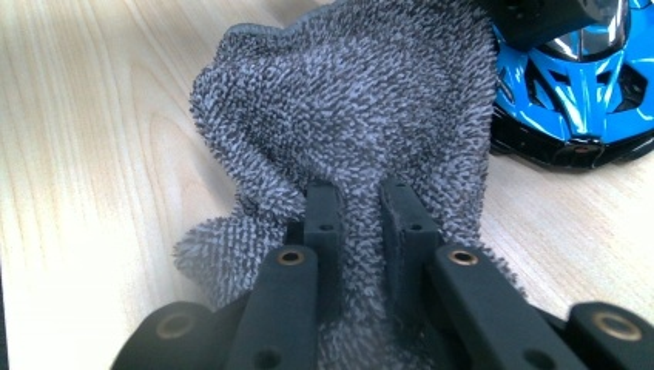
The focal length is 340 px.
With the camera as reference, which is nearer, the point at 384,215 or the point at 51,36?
the point at 384,215

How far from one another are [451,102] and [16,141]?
7.46 inches

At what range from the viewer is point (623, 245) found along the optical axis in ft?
0.35

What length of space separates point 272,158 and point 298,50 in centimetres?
4.1

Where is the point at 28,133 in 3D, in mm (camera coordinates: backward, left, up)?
(-156, 139, 24)

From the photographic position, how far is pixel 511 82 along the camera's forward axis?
0.12m

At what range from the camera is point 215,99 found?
3.96 inches

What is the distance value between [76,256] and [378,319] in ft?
0.37

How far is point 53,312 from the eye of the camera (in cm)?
11.4

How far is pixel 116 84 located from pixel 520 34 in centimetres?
18.0

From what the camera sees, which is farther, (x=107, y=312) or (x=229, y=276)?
(x=107, y=312)

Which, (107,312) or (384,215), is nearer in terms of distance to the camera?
(384,215)

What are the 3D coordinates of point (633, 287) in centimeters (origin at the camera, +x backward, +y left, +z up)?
(-10.2, -9.4, -3.2)

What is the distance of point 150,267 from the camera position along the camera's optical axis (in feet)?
0.39

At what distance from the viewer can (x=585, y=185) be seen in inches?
4.70

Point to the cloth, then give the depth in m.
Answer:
(347, 100), 0.107 m

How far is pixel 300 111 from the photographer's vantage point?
10.3cm

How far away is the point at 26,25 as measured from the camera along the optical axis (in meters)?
0.20
